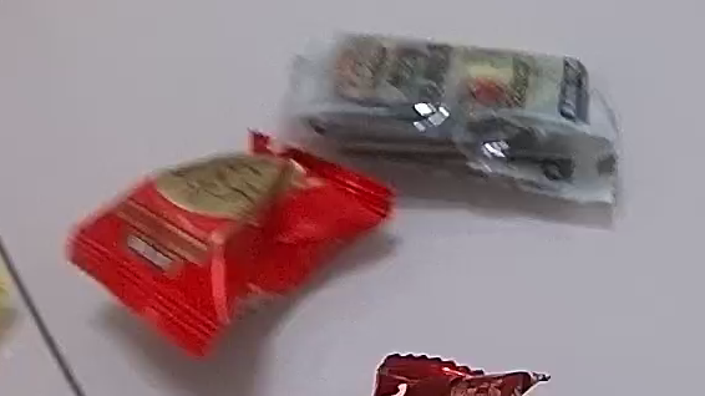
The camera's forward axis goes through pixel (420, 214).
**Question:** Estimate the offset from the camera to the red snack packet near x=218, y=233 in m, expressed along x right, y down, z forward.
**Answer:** (-0.047, 0.003, 0.202)

